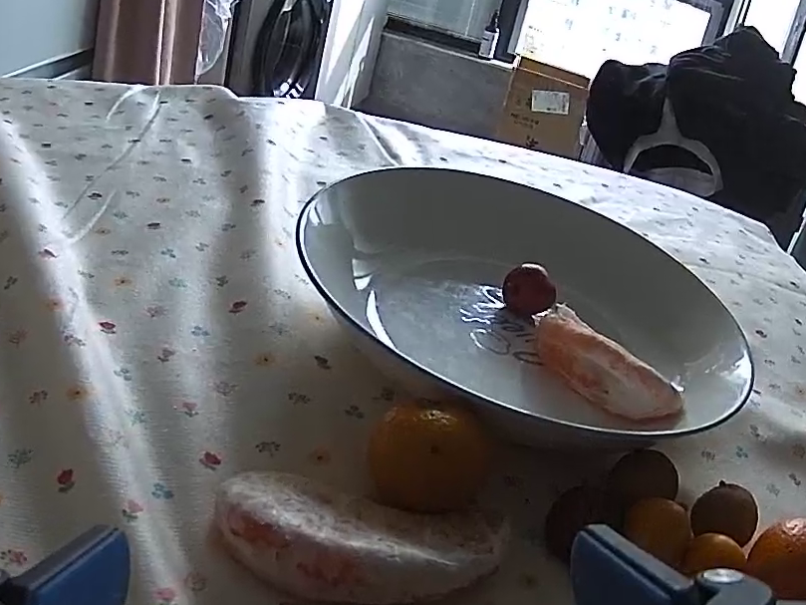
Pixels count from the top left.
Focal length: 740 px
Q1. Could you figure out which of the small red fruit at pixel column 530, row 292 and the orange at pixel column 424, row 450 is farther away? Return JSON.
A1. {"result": "small red fruit"}

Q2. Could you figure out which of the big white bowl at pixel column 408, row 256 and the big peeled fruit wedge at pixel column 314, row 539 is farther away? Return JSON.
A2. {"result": "big white bowl"}

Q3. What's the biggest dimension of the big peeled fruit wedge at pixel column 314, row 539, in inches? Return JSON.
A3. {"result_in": 3.1}

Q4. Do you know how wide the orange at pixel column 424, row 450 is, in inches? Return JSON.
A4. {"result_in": 1.5}

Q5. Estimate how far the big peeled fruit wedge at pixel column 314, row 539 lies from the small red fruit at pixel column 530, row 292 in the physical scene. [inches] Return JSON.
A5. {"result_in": 7.2}

